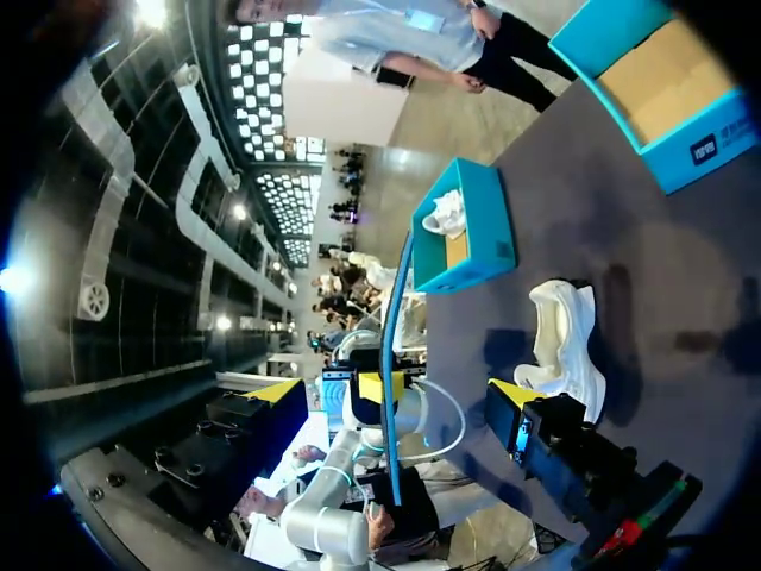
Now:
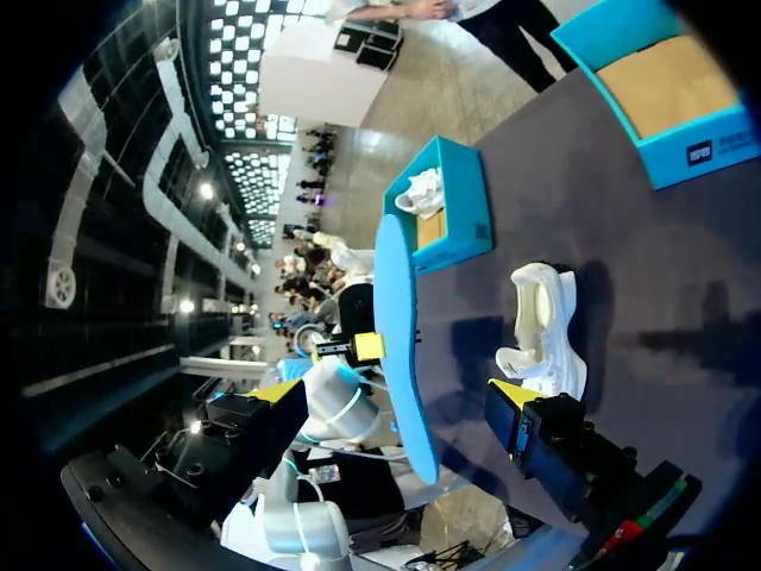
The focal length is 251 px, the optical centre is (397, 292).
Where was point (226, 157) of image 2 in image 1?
[257, 179]
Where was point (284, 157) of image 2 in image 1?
[315, 178]
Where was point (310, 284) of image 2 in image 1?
[348, 303]
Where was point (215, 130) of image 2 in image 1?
[245, 152]
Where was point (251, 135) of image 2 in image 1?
[280, 156]
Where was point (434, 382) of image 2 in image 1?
[461, 399]
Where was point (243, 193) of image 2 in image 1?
[276, 213]
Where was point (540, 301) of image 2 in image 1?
[560, 317]
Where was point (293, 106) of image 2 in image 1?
[319, 127]
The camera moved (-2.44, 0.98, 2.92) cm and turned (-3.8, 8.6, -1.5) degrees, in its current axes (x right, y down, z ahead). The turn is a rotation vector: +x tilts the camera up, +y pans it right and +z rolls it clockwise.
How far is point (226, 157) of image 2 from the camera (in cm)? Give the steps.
Same point in image 1: (257, 179)
Lens distortion: too large to triangulate
Depth by eye ≈ 553.2 cm
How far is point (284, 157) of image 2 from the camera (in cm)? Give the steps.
Same point in image 1: (315, 178)
Lens distortion: too large to triangulate
Depth by eye ≈ 636.3 cm
